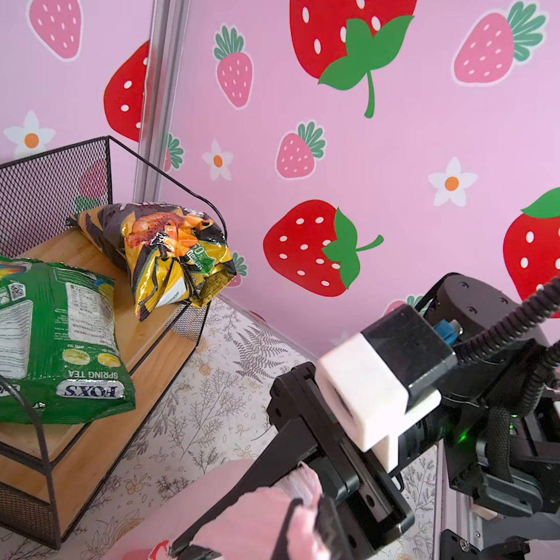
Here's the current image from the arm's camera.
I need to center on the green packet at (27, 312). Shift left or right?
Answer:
left
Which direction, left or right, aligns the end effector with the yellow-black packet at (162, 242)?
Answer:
left
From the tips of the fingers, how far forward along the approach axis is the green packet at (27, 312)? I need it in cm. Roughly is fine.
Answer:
17
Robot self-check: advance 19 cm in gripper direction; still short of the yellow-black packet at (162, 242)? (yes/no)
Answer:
Yes.
